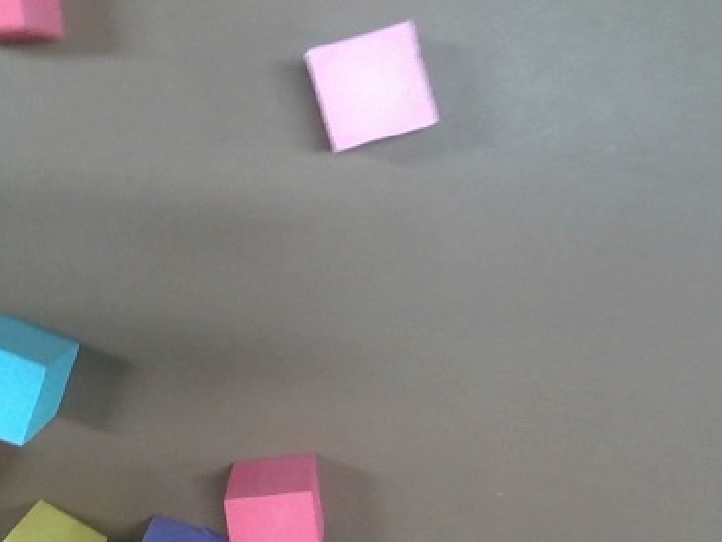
[request] What is the true 3D distance from the point at (465, 428) to the point at (709, 12)?
[reply] 32.0cm.
[request] Give the depth of the point at (163, 273) relative to the camera.
[reply] 53.0cm.
[request] From this vantage point, how far off is the point at (465, 428)?
[reply] 54.9cm.
[request] Please tell me the depth of the point at (709, 12) as seen from the camera.
[reply] 49.6cm.
[request] What's the length of the vector from the point at (659, 384) to the point at (537, 386)?
[reply] 8.8cm.
[request] need distance the point at (442, 226) to the point at (129, 517)
[reply] 31.6cm.
[request] What distance separates the point at (537, 386) from the camera?
[reply] 54.2cm.
[request] I want to know how far the point at (129, 517) is from the camera.
[reply] 56.4cm.
